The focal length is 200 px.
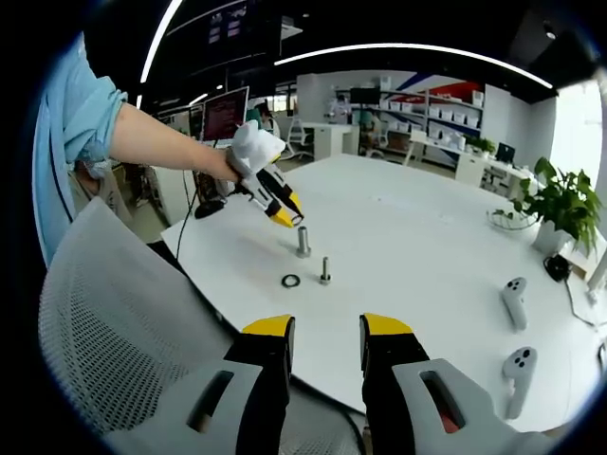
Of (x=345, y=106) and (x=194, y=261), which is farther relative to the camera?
(x=345, y=106)

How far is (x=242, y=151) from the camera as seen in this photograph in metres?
0.260

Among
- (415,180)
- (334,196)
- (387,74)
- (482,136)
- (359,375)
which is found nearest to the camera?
(359,375)

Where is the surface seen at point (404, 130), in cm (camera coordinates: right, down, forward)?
(224.6, -256.5, 459.4)

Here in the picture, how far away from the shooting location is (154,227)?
1.894 meters

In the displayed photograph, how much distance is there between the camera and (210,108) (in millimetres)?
766

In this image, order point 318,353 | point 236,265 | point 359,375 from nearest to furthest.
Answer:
point 359,375, point 318,353, point 236,265

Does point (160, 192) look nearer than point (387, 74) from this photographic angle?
Yes

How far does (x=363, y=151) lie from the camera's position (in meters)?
4.181

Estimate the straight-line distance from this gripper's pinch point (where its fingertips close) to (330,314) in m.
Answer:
0.199

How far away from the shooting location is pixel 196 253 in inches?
16.90

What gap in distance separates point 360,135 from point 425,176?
11.365 feet

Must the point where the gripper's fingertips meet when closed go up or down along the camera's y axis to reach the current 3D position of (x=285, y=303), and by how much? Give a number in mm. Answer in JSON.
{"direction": "down", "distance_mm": 78}

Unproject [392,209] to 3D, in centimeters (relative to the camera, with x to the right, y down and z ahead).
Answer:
(23.1, -5.3, 61.7)

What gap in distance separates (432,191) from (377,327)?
839 millimetres

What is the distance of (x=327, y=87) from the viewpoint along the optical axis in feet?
16.685

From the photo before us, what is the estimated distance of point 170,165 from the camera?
24.9cm

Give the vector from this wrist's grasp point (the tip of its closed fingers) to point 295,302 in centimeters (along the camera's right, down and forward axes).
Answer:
(-5.4, 7.7, 19.9)

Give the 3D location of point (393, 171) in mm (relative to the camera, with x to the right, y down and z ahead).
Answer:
(388, -295, 995)

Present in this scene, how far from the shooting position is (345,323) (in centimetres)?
28.9

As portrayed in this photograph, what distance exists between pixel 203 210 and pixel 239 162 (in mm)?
402

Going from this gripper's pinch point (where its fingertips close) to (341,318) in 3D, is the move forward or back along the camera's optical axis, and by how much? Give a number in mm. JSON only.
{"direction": "forward", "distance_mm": 170}

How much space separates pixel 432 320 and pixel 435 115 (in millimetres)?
5369

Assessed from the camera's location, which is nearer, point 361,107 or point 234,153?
point 234,153

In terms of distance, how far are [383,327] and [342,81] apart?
254.73 inches

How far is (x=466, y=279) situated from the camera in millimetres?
347

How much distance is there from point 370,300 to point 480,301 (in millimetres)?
242
